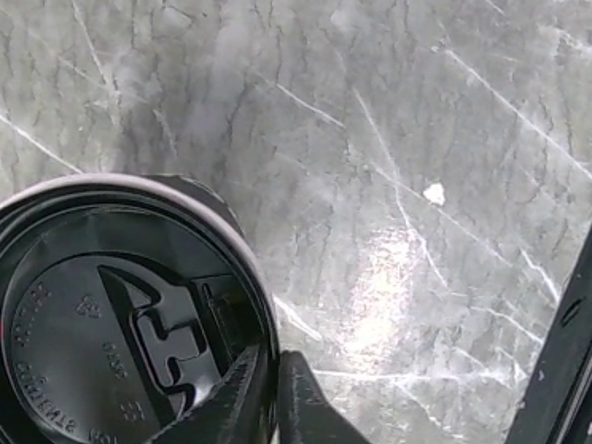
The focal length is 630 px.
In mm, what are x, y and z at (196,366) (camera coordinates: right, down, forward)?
(-26, 38, 162)

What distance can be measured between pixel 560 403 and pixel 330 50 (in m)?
0.20

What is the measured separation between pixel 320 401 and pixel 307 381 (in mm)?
12

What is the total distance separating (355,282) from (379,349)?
0.03m

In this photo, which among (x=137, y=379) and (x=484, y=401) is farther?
(x=484, y=401)

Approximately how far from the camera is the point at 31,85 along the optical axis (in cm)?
25.3

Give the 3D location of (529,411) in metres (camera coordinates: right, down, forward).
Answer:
(0.113, 0.092, 0.294)

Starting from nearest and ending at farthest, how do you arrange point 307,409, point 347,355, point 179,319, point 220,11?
point 307,409 < point 179,319 < point 220,11 < point 347,355

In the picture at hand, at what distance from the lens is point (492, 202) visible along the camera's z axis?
10.69 inches

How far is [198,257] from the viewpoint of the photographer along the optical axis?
0.524 ft

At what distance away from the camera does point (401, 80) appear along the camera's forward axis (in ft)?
0.85

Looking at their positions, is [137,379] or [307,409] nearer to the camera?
[307,409]

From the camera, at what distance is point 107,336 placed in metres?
0.16

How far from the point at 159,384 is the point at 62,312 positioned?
32mm

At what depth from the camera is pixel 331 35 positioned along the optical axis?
25.5cm

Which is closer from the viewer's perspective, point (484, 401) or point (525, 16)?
point (525, 16)

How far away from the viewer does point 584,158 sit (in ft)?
0.88

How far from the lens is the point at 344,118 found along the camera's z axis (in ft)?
0.86

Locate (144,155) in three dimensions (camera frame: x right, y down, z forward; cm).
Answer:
(-6.2, -2.7, 26.1)

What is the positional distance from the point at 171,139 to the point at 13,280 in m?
0.11

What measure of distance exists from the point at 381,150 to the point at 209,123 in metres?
0.07

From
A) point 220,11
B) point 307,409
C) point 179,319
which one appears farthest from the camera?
point 220,11

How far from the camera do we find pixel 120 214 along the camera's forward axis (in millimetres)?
160
